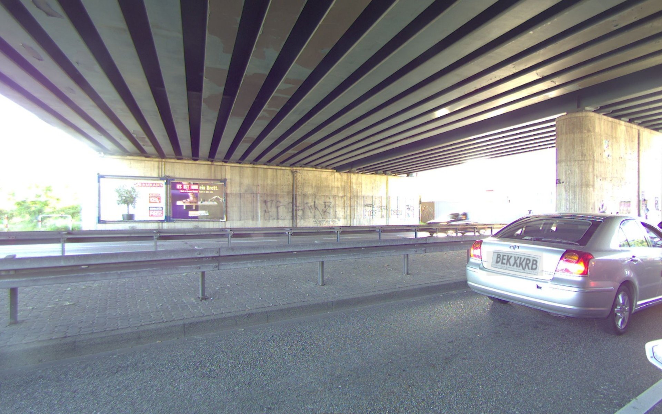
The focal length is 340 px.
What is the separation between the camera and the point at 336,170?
2962cm

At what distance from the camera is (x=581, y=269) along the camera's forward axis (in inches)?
155

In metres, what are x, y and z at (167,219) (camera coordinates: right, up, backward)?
(-11.23, -0.65, -22.96)

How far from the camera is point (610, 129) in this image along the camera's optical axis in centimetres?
1300

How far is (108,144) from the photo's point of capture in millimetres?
19915

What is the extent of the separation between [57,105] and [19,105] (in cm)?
134

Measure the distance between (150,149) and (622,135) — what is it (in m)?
24.7

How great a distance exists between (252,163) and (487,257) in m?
23.4

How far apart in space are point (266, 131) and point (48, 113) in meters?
8.68

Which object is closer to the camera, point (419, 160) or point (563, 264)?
point (563, 264)

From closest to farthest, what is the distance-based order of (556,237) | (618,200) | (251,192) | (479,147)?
1. (556,237)
2. (618,200)
3. (479,147)
4. (251,192)

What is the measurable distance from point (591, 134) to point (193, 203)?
22.4 metres

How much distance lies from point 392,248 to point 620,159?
12848 millimetres

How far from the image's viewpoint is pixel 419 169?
33572 mm

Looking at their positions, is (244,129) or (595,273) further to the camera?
(244,129)

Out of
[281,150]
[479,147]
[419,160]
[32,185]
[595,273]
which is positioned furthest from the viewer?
[32,185]

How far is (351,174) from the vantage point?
99.8 feet

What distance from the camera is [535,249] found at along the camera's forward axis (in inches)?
167

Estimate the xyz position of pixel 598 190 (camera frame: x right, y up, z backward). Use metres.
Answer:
(9.78, 0.67, -12.52)

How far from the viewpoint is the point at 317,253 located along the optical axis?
546cm

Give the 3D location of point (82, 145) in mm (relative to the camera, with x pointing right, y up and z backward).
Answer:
(-15110, 3716, -20479)

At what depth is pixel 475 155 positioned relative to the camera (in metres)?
25.0

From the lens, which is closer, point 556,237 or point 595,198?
point 556,237
